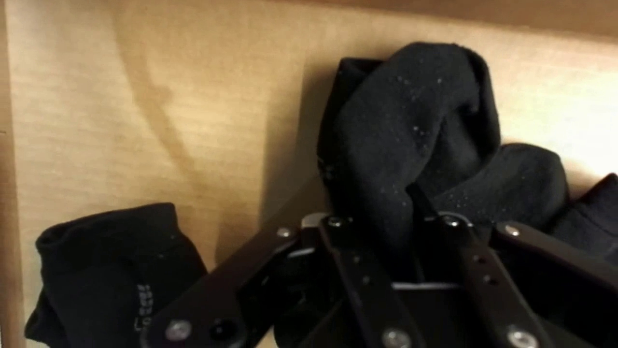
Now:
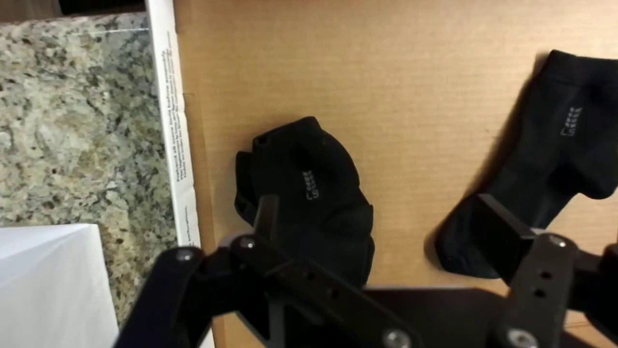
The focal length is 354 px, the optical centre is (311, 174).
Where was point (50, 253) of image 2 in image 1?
out of view
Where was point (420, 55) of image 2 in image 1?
hidden
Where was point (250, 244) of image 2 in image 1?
on the gripper
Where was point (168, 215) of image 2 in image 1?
out of view
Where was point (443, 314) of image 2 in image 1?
on the gripper
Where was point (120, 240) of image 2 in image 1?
out of view
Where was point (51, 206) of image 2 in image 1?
out of view
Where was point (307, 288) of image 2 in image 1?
on the gripper
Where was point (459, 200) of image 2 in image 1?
out of view
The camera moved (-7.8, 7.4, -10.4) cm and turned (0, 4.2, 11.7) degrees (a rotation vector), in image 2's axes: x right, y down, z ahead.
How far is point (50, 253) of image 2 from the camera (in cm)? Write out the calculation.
In image 1: out of view, so can't triangulate
Estimated depth ≈ 24.4 cm
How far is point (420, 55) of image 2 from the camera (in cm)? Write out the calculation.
In image 1: hidden, so can't triangulate
Estimated depth ≈ 28.5 cm
